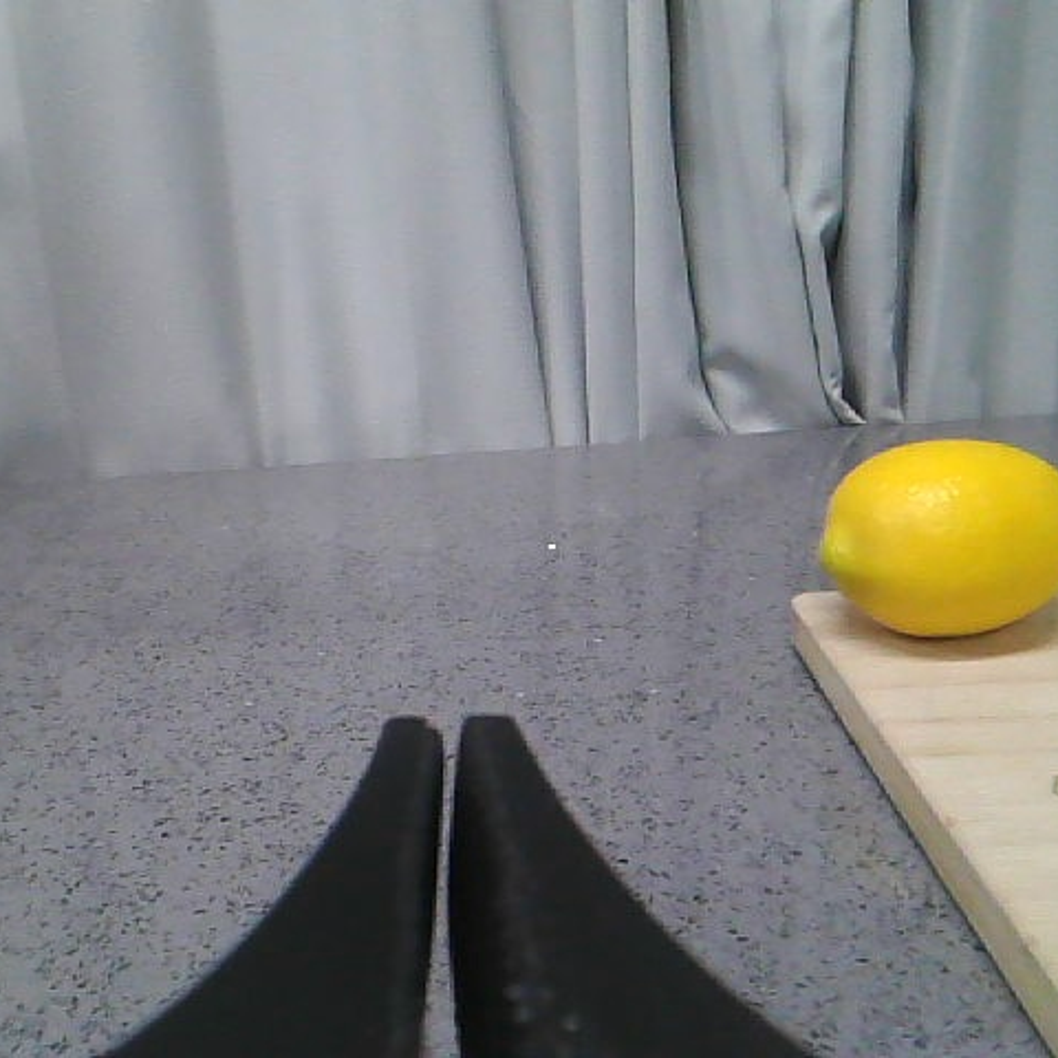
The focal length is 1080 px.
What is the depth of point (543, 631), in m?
0.440
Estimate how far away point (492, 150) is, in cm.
68.2
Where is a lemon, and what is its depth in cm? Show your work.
Location: (951, 538)
Endpoints: (953, 439), (953, 633)
Size in the image = 633 − 439 = 194 px
Real size ≈ 6.4 cm
Depth = focal length × real size ÷ size in the image = 1080 × 6.4 ÷ 194 = 35.6 cm
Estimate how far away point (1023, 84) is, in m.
0.688
